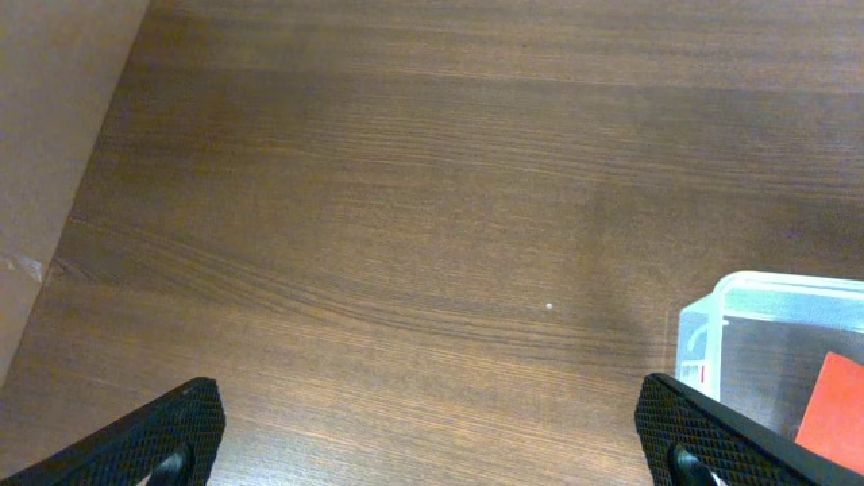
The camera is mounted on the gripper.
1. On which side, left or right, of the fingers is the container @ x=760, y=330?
right
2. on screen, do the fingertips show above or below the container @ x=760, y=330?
below
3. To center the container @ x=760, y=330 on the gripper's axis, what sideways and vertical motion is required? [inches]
right 10.4 in; down 5.7 in
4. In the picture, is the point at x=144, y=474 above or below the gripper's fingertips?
below
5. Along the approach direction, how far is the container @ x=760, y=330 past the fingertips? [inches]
8.4 in
